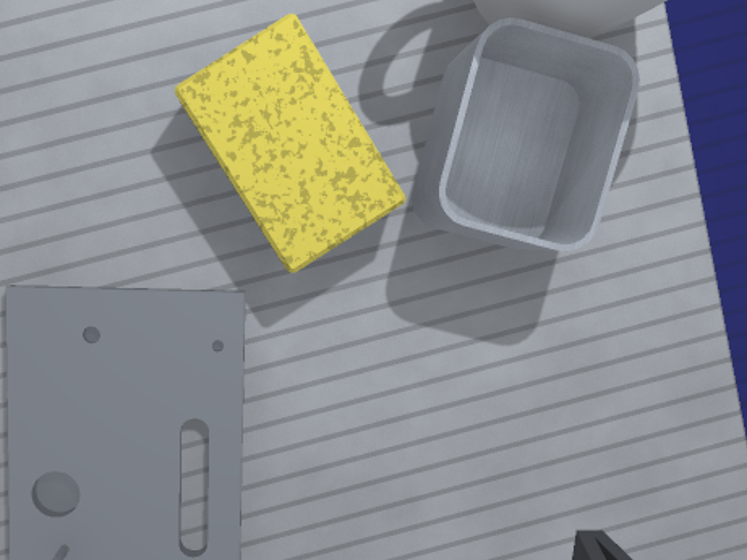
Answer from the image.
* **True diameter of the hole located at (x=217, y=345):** 0.006m
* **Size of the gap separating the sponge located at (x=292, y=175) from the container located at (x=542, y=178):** 0.010m
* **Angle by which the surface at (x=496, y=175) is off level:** 0°
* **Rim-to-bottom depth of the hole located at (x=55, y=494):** 0.007m
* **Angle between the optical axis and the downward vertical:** 9°
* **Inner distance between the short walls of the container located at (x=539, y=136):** 0.081m
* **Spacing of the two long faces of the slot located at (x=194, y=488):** 0.014m
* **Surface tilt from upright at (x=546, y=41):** 2°
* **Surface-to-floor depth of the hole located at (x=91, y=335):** 0.005m
